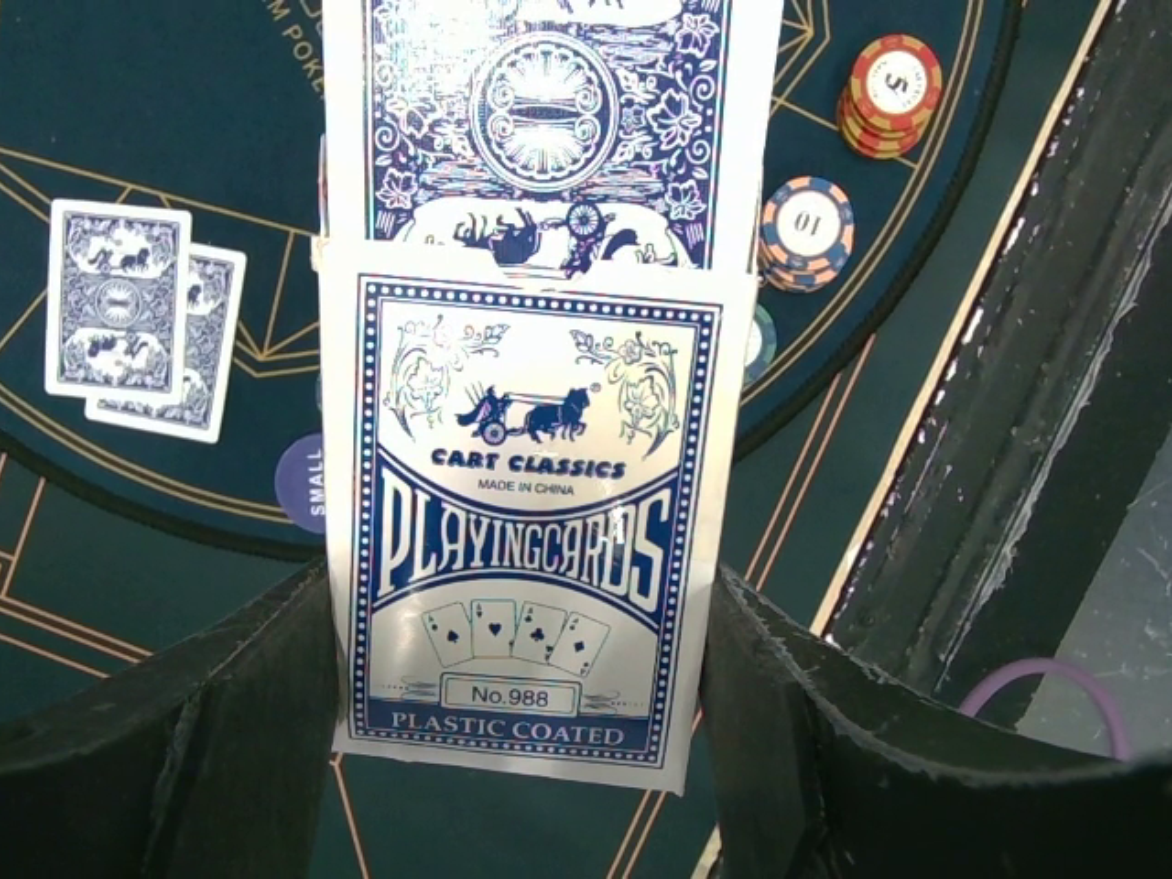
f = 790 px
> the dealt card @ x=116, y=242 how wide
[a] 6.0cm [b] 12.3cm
[a]
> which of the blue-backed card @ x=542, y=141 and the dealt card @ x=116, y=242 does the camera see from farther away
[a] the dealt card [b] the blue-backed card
[a]
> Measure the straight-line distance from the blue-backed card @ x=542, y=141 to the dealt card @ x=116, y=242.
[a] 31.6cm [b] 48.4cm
[a]
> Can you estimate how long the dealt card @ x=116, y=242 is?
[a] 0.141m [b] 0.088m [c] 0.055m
[b]
